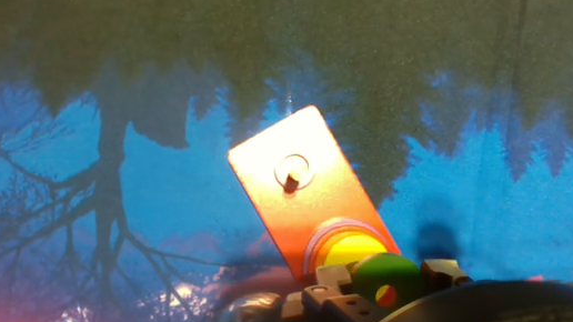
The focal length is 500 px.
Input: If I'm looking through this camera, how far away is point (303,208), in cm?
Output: approx. 28.7 centimetres
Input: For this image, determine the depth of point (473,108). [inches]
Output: approx. 11.9 inches
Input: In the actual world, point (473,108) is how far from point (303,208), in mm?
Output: approx. 120 millimetres
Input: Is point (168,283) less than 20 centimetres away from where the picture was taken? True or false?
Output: false
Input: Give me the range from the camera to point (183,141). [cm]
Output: approx. 29.5 centimetres
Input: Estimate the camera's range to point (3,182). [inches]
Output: approx. 11.4 inches
